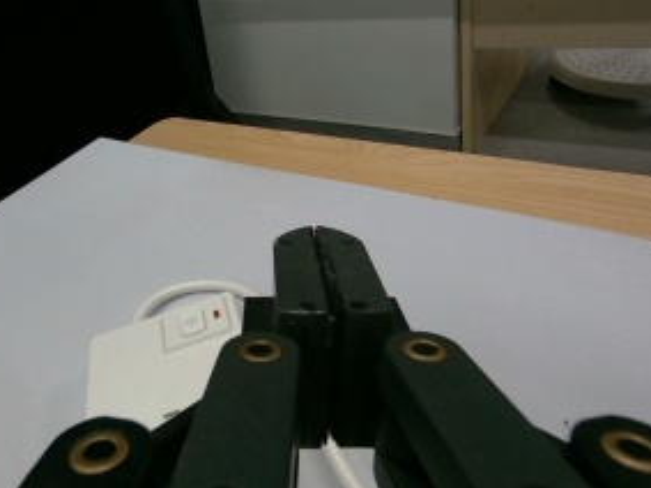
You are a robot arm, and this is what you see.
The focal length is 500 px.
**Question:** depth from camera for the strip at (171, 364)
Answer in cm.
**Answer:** approx. 24.6 cm

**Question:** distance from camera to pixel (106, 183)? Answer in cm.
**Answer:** approx. 46.8 cm

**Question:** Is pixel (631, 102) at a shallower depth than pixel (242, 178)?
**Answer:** no

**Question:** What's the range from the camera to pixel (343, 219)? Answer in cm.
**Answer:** approx. 36.1 cm

